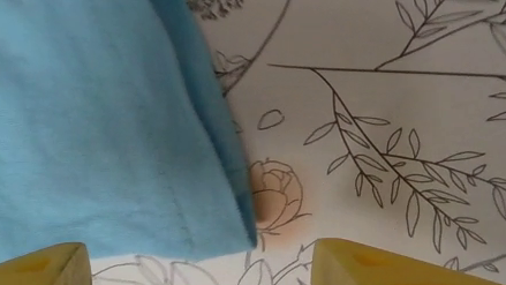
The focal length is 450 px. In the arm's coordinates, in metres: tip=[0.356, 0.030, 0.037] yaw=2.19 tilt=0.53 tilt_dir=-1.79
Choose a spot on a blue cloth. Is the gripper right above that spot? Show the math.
Blue cloth: pixel (24, 102)
Going straight down, the gripper lands at: (232, 225)
Offset right in the image ~ -0.065 m
Offset up in the image ~ 0.031 m
Image right, in the arm's axes = (cos(yaw), sin(yaw)) = (cos(2.19), sin(2.19)) = (-0.580, 0.814)
Image up, in the arm's axes = (-sin(yaw), cos(yaw)) = (-0.814, -0.580)
Move = offset right * image right + offset up * image up = -0.065 * (-0.580, 0.814) + 0.031 * (-0.814, -0.580) = (0.012, -0.071) m
Target = tip + move = (0.356, 0.030) + (0.012, -0.071) = (0.368, -0.041) m
Length of the move = sqrt(0.012**2 + (-0.071)**2) = 0.072 m
Lined up (within 0.02 m)? 0.072 >= 0.02, so no
